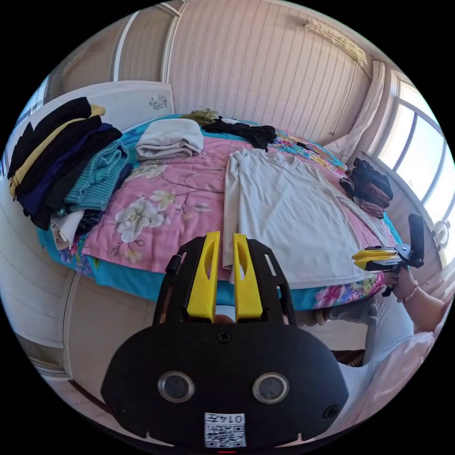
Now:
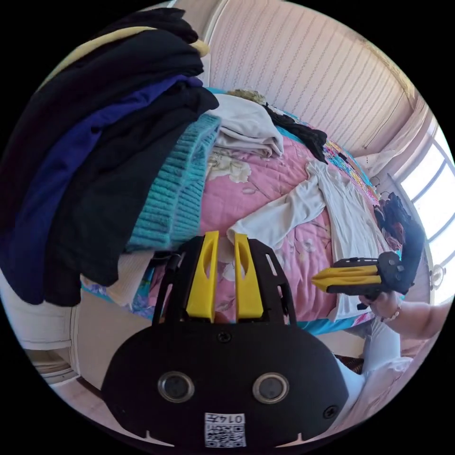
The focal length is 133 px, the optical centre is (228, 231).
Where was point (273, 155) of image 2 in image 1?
[195, 154]
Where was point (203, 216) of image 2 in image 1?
[118, 200]
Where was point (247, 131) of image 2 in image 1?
[161, 141]
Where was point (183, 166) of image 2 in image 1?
[90, 169]
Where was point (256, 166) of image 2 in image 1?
[173, 164]
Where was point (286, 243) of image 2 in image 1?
[172, 207]
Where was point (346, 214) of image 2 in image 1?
[279, 183]
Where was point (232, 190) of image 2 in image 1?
[142, 182]
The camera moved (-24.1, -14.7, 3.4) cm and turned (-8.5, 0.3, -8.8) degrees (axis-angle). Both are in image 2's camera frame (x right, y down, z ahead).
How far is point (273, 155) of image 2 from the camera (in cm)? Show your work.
In image 1: (195, 154)
Lens distortion: too large to triangulate
Depth by eye ≈ 40.0 cm
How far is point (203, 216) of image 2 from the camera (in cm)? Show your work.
In image 1: (118, 200)
Lens distortion: too large to triangulate
Depth by eye ≈ 23.4 cm
